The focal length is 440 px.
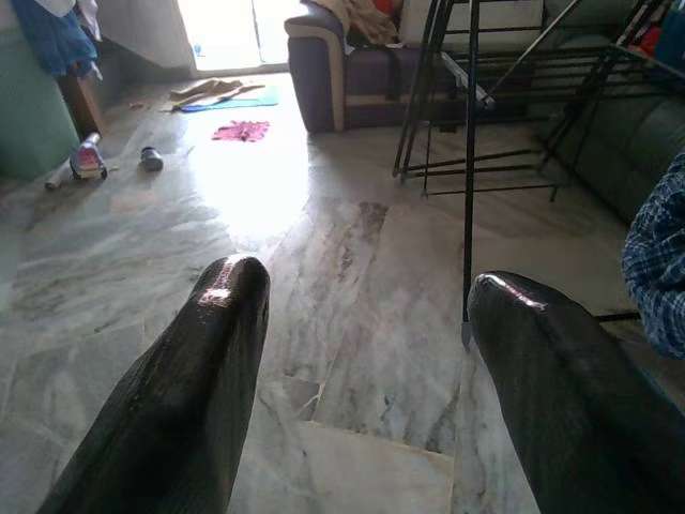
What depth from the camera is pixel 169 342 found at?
0.066 m

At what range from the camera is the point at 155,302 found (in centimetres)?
115.0

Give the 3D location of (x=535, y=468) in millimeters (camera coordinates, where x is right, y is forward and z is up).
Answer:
(31, 72, -36)

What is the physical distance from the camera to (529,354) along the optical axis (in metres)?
0.075

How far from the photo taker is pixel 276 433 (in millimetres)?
876

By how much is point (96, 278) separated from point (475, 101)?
1091 mm

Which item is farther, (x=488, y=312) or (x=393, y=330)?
(x=393, y=330)

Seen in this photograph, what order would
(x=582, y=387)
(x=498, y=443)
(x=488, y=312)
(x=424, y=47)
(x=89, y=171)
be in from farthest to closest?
1. (x=89, y=171)
2. (x=424, y=47)
3. (x=498, y=443)
4. (x=488, y=312)
5. (x=582, y=387)

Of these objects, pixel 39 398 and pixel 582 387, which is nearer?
pixel 582 387

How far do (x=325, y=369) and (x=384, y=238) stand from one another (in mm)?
508

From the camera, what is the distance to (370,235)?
1372 mm

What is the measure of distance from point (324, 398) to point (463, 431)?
294 mm

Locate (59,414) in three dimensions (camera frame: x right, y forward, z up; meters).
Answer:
(-0.605, 0.908, -0.340)

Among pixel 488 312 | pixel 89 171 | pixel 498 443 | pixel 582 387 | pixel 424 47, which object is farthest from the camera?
pixel 89 171

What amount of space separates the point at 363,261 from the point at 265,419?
0.541 meters

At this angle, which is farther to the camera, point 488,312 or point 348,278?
point 348,278

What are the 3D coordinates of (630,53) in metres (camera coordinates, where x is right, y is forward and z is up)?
(0.706, 1.090, 0.498)

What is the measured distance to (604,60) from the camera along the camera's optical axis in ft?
4.010

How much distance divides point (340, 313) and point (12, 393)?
0.752 meters

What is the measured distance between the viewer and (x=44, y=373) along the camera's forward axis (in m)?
0.985

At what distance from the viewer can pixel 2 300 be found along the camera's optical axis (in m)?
1.163

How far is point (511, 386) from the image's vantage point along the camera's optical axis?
8.3 cm

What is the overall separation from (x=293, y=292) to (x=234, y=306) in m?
1.122
